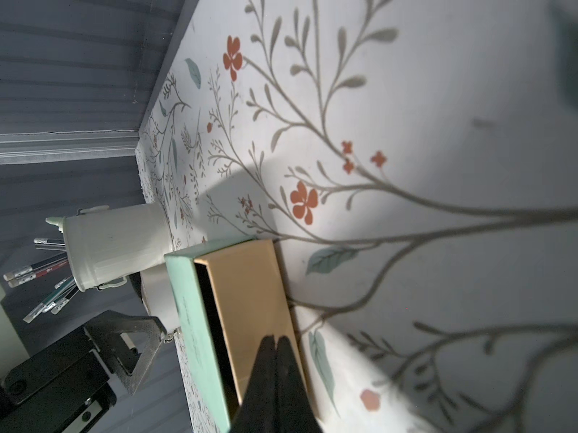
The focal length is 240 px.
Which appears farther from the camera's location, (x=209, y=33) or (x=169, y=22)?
(x=169, y=22)

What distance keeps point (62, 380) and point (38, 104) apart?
352 millimetres

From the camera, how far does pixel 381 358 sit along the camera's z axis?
0.08m

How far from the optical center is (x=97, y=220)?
0.978 ft

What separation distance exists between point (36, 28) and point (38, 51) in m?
0.04

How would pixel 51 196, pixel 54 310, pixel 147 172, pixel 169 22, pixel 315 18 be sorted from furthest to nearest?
pixel 51 196
pixel 147 172
pixel 54 310
pixel 169 22
pixel 315 18

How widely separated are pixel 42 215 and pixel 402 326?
676mm

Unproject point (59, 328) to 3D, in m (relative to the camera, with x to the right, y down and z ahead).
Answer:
(-0.494, 0.224, 0.502)

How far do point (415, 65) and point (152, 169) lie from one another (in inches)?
15.11

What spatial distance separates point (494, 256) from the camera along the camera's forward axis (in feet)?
0.16

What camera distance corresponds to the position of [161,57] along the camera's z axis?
0.27 meters

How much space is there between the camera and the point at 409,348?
0.07 metres

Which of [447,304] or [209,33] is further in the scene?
[209,33]

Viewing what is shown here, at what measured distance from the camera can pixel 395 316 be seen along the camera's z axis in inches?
2.76

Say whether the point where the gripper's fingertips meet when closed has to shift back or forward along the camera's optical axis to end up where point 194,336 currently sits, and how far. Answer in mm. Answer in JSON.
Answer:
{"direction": "forward", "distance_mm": 47}

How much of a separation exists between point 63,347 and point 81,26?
24.6 centimetres

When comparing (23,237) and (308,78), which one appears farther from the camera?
(23,237)

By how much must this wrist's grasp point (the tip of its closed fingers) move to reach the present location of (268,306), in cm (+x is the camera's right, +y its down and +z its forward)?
(-0.6, -1.2, 1.2)

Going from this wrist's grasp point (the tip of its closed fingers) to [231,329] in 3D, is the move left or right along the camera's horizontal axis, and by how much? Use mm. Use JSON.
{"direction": "left", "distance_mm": 20}

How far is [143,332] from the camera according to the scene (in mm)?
178

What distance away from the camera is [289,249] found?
10.6cm

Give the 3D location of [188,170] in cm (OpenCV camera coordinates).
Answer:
(-8.8, -3.7, 20.8)

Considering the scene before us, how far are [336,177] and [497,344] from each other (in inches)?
2.03

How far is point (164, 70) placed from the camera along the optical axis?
26.8 cm

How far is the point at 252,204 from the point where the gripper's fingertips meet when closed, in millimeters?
65

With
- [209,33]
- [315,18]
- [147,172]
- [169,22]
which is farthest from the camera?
[147,172]

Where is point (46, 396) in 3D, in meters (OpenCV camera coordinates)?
(-0.165, 0.115, 0.159)
